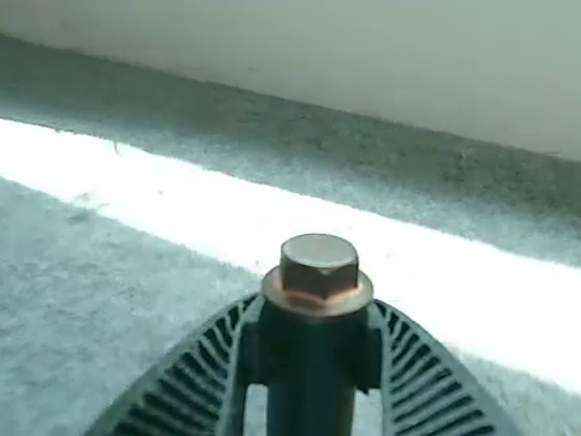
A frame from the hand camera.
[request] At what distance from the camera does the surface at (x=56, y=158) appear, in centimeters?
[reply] 43.2 centimeters
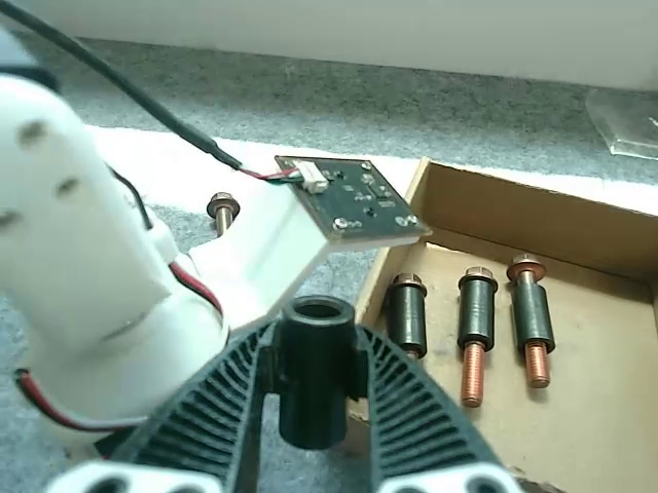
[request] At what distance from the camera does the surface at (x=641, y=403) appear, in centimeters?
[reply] 22.0 centimeters
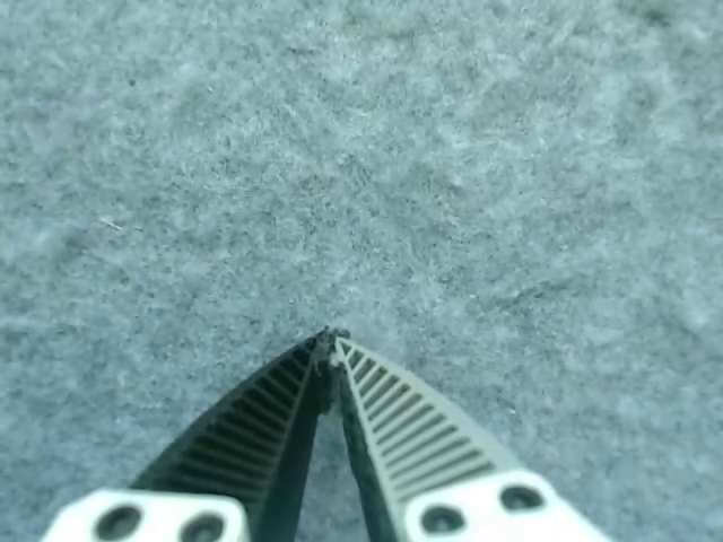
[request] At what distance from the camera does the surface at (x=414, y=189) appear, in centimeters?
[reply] 13.9 centimeters
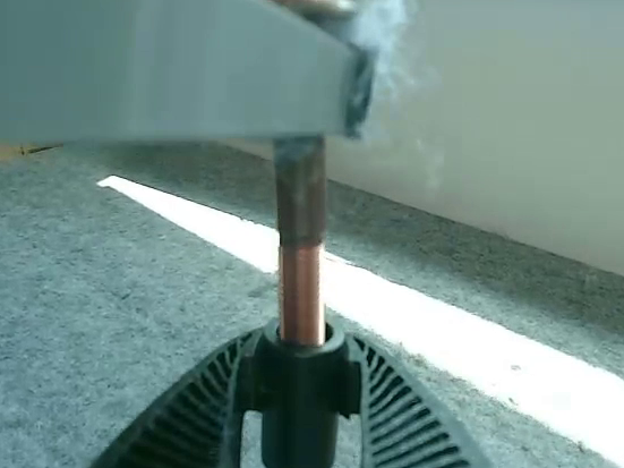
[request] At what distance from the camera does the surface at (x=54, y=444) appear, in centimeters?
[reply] 26.1 centimeters
